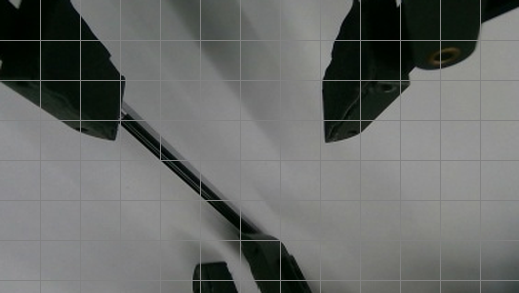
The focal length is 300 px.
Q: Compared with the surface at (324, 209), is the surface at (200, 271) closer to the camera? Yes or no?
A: yes
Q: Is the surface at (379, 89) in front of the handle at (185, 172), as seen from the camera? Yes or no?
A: yes
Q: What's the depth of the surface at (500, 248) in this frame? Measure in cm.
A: 21 cm, roughly.
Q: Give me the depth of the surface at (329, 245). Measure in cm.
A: The depth is 19 cm.
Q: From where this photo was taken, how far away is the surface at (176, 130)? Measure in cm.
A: Roughly 15 cm.
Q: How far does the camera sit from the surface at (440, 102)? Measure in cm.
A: About 16 cm from the camera.
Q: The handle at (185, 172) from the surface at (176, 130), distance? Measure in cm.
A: The distance is about 2 cm.
